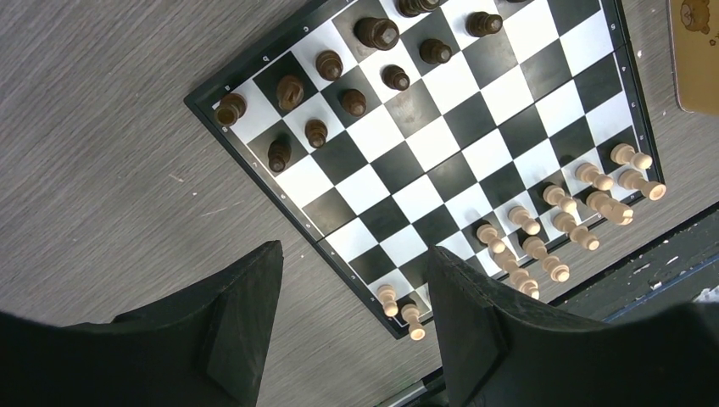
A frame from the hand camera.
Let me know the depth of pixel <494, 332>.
roughly 7.5 cm
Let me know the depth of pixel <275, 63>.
roughly 23.6 cm
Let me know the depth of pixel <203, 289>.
roughly 9.3 cm
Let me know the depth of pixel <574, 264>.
roughly 37.1 cm
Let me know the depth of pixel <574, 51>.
roughly 25.8 cm
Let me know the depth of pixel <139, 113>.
roughly 25.4 cm
